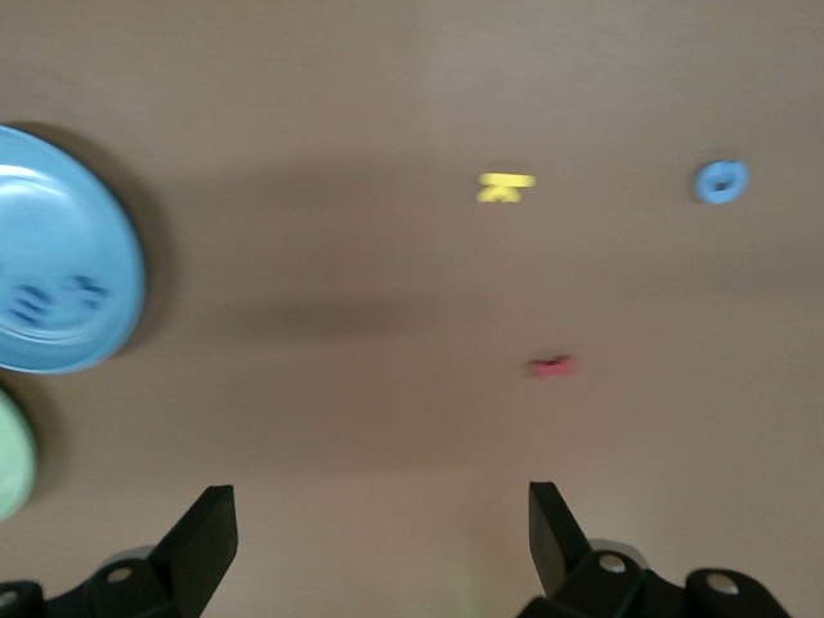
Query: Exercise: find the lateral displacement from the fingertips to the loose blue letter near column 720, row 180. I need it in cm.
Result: 24.1 centimetres to the right
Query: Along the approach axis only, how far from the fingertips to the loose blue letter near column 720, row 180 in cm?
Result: 21.9 centimetres
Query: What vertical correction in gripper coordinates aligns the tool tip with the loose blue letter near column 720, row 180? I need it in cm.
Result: 13.2 centimetres up
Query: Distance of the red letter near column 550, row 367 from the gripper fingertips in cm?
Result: 29.5 centimetres
